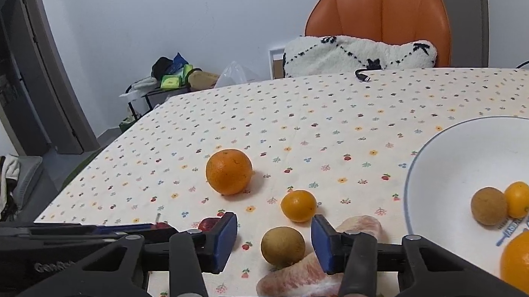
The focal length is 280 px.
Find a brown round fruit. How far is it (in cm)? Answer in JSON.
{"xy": [282, 246], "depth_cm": 16.7}
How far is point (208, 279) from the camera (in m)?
0.18
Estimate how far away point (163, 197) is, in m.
0.27
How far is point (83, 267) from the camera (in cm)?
6.3
